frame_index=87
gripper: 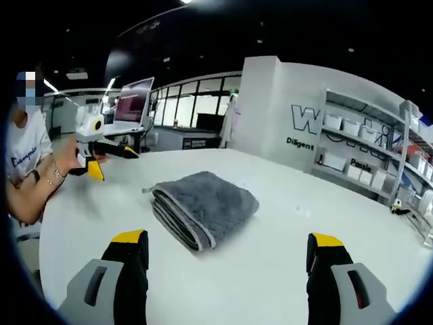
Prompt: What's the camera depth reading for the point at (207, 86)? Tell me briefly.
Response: 3.78 meters or so.

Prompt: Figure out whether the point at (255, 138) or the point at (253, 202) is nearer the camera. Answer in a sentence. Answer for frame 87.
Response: The point at (253, 202) sits closer.

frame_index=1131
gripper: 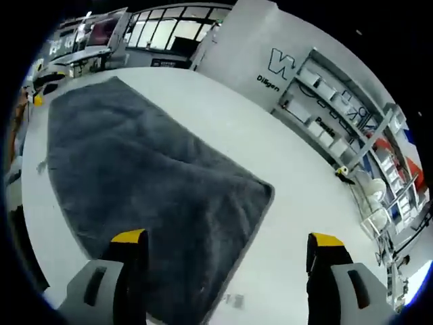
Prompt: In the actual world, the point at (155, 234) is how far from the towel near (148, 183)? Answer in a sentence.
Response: The distance is about 0.08 meters.

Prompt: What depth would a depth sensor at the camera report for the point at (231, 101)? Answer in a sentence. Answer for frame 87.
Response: That's 2.54 meters.

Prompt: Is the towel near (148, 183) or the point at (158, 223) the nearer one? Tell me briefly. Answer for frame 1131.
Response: Going with the point at (158, 223).

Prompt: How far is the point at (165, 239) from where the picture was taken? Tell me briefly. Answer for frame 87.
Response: Maybe 0.20 meters.

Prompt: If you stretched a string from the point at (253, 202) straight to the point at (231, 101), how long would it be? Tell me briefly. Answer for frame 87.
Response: Around 2.63 meters.

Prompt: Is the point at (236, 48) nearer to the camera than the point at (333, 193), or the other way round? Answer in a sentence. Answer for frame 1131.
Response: The point at (333, 193) is nearer the lens.

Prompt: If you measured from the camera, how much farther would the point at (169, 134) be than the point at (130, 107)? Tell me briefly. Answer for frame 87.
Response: 1.84 meters farther.

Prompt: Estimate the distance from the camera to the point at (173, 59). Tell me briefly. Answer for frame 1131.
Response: About 1.82 meters from the camera.

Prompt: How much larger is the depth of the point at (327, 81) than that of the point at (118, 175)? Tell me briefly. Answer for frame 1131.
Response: 1.44 meters farther.

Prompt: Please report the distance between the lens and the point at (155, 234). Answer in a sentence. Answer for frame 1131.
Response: The camera is 0.15 meters from the point at (155, 234).

